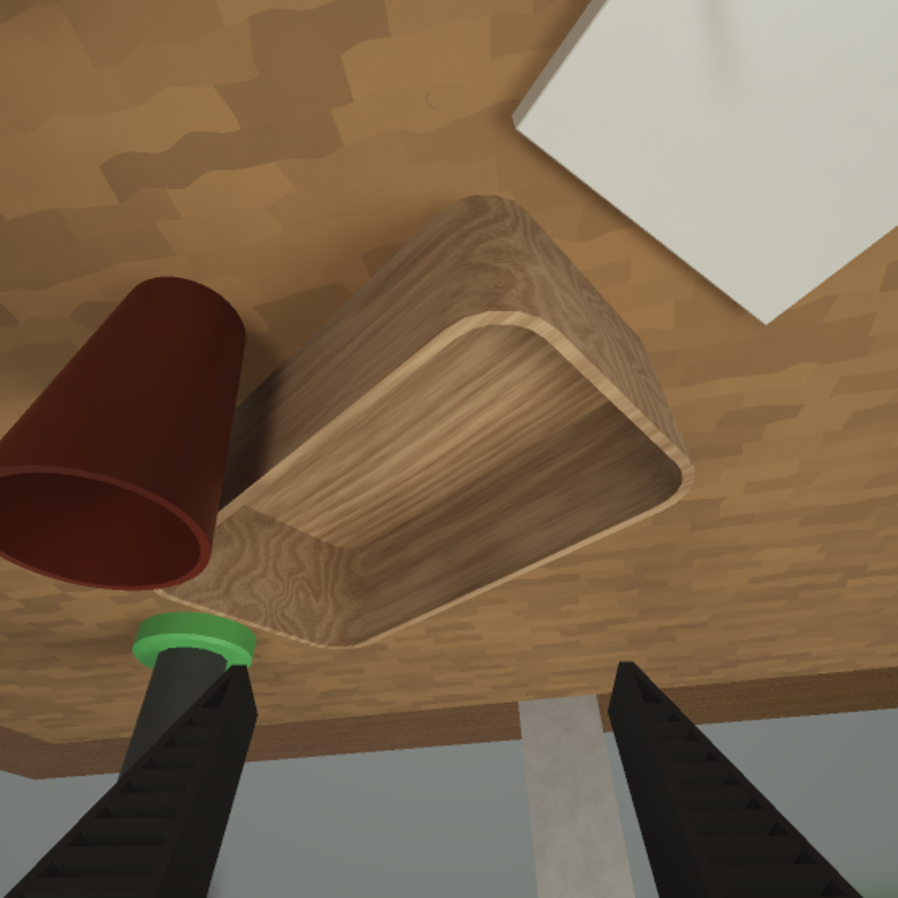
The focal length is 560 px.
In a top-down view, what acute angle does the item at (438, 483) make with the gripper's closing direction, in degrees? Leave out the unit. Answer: 45
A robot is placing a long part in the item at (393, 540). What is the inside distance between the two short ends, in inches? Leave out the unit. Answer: 8.5
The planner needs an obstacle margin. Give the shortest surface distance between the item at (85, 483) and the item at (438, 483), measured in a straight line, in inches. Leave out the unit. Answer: 0.3
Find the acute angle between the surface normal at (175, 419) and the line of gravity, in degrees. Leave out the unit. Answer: 84
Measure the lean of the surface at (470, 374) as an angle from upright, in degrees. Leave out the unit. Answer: 90
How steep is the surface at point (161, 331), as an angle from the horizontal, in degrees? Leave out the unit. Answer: 84
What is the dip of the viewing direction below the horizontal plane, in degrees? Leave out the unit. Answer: 41
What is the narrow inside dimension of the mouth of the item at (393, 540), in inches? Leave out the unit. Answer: 4.5
